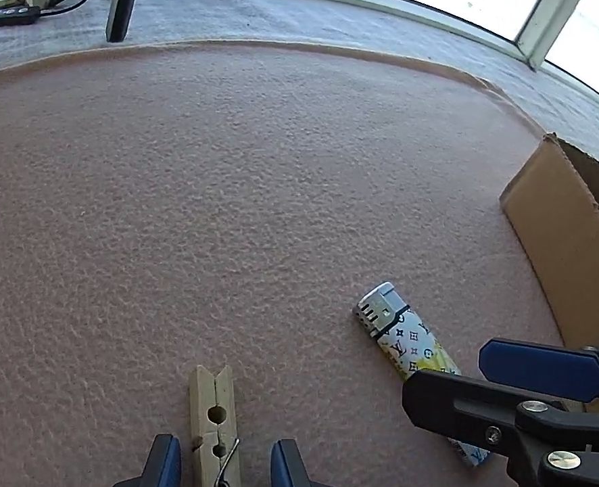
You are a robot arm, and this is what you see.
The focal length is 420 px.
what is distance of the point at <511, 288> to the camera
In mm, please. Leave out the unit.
219
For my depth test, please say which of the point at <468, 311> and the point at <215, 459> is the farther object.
point at <468, 311>
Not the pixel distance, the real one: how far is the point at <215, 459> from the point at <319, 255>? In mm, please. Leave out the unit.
100
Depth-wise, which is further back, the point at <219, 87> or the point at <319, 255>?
point at <219, 87>
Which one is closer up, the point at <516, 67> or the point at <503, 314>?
point at <503, 314>
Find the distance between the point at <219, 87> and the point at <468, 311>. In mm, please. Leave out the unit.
196
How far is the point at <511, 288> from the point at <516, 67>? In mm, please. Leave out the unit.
669
